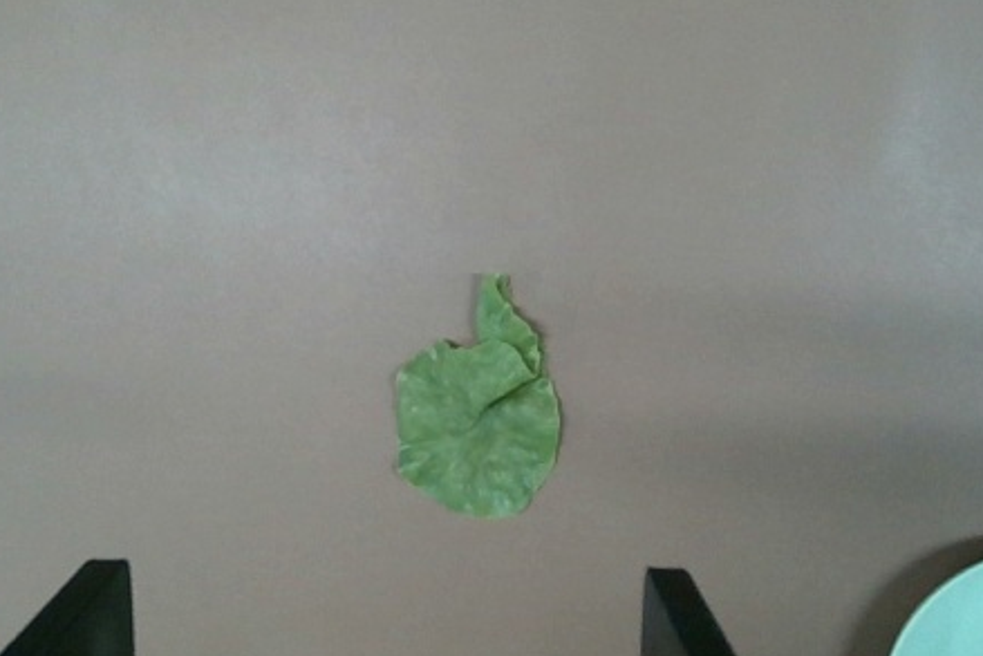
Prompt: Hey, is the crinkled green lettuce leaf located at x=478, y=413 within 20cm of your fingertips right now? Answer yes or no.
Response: no

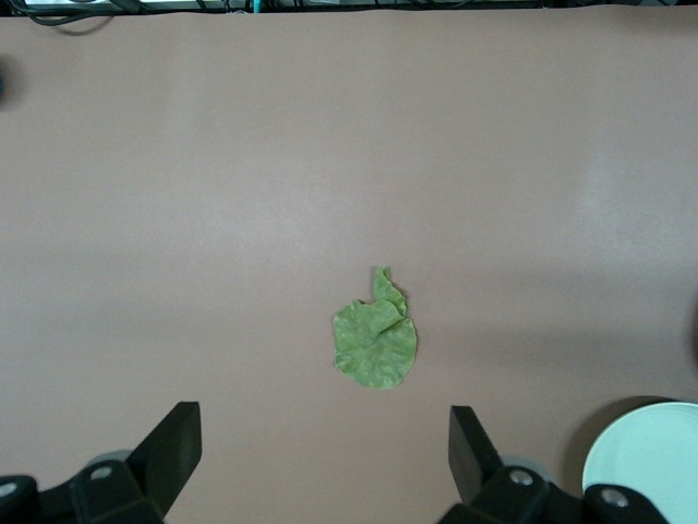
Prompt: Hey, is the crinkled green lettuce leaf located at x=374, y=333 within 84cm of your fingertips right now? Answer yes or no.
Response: yes

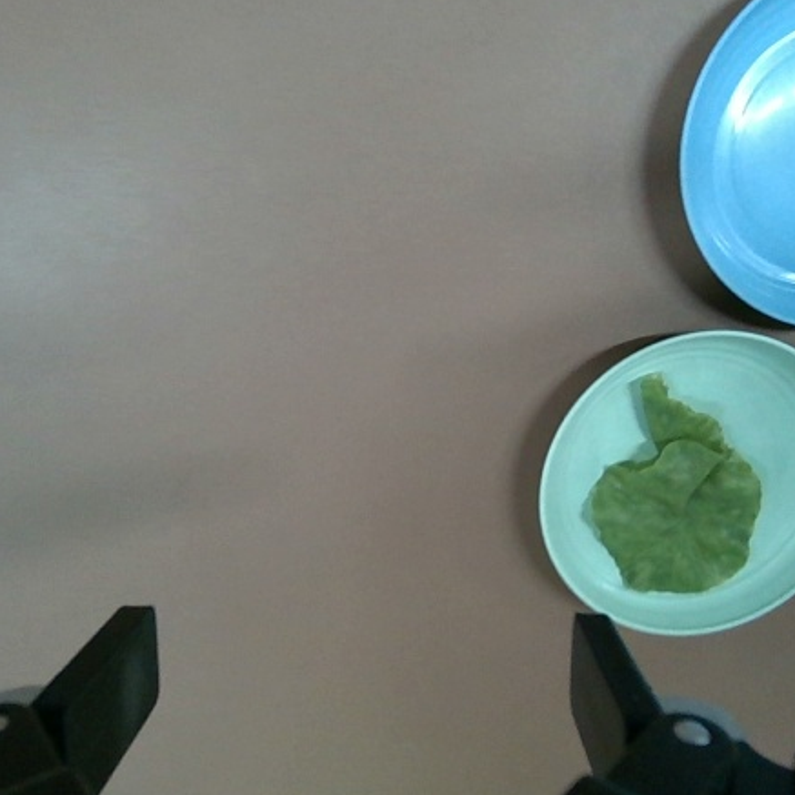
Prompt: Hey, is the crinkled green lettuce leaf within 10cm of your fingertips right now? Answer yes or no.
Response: no

